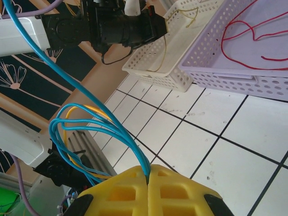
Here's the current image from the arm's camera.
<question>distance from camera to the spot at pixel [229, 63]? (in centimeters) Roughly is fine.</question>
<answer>41 centimeters</answer>
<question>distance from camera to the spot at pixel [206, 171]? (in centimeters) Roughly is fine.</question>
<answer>30 centimeters</answer>
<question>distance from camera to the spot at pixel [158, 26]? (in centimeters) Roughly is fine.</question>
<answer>40 centimeters</answer>
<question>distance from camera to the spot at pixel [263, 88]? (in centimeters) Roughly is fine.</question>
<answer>29 centimeters</answer>
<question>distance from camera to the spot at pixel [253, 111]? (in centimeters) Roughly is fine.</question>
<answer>31 centimeters</answer>
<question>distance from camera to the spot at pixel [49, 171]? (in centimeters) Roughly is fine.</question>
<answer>41 centimeters</answer>
